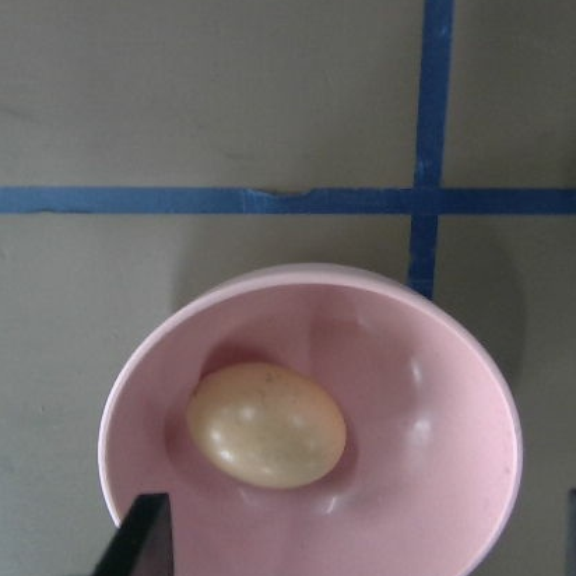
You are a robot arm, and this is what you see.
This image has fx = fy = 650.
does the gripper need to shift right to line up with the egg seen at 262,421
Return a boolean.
false
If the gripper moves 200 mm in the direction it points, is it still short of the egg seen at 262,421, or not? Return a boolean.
false
